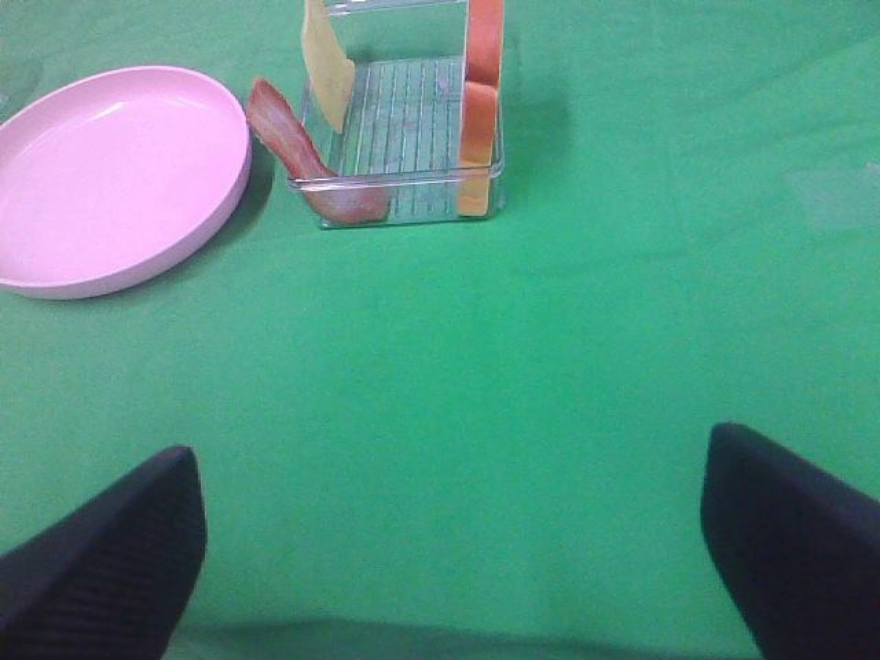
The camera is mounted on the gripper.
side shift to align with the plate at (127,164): 0.210 m left
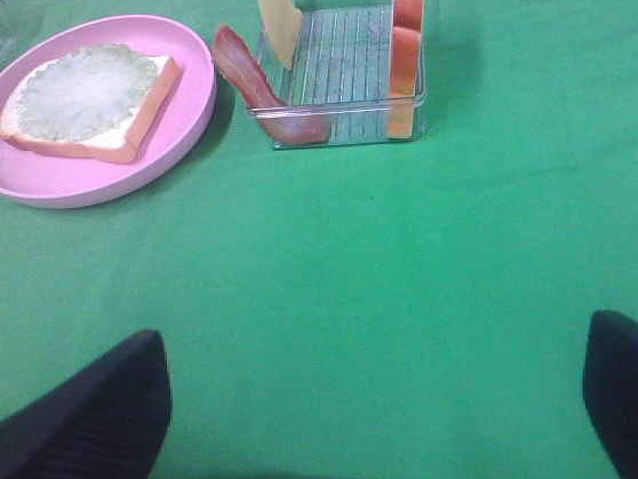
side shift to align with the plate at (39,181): 0.244 m left
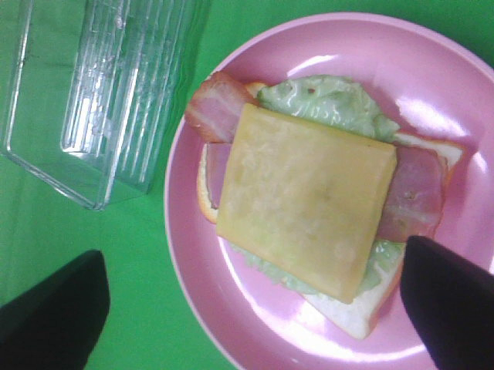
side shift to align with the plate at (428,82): 0.090 m right
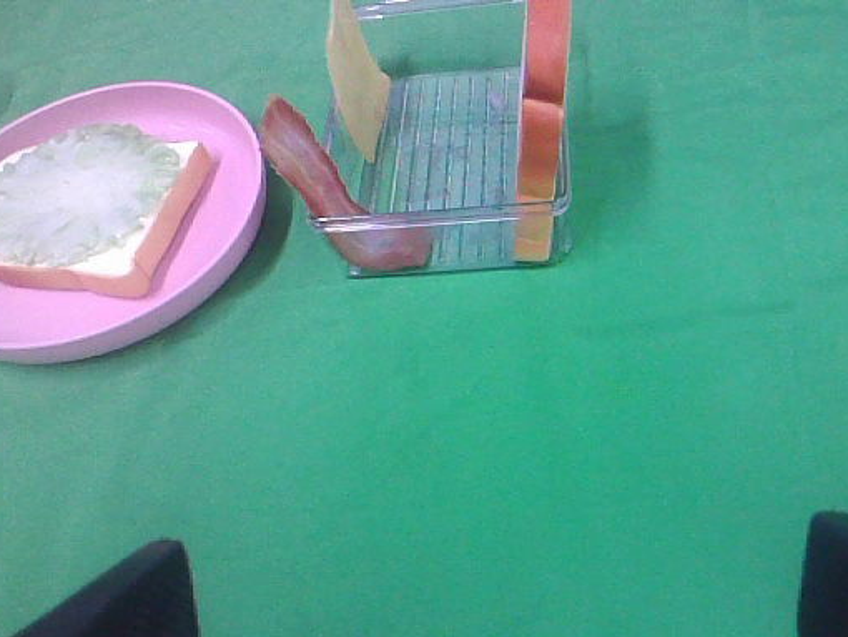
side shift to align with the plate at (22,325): 0.236 m left
